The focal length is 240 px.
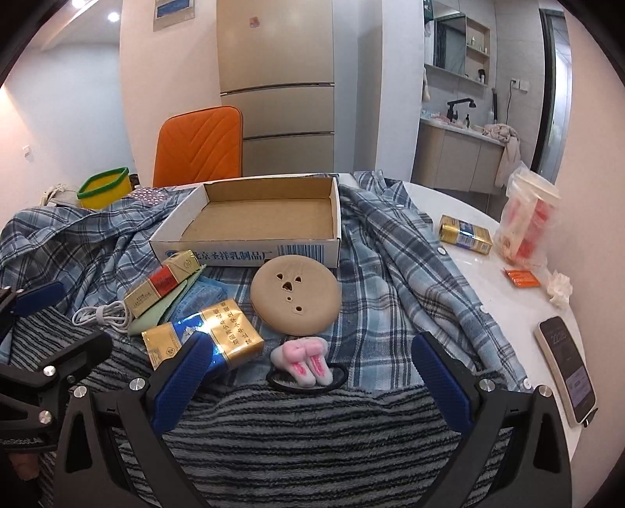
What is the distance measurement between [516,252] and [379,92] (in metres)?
1.10

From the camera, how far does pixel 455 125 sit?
1149 millimetres

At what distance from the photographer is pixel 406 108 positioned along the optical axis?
39.37 inches

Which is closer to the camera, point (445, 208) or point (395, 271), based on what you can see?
point (395, 271)

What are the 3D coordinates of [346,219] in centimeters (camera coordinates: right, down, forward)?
(5.2, -6.7, 35.6)

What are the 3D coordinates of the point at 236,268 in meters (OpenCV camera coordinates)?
(-0.091, 0.006, 0.278)

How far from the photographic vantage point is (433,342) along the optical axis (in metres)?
0.09

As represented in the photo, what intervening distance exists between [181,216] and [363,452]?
373 mm

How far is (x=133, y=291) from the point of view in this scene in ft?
0.59

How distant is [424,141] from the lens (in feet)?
3.92

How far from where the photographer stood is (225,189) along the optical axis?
1.303 ft

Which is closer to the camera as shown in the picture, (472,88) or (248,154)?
(248,154)

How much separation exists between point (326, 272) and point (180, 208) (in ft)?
0.85

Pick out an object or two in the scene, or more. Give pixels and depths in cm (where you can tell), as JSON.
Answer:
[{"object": "black faucet", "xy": [450, 111], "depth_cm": 127.6}, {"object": "tall fridge", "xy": [276, 94], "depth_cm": 87.0}, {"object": "pink bunny hair tie", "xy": [307, 362]}, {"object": "striped towel", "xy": [313, 438], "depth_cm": 10.6}]

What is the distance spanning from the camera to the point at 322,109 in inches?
36.85

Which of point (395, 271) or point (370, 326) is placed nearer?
point (370, 326)

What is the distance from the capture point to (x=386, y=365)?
17.8 centimetres

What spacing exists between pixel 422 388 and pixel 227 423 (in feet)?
0.40
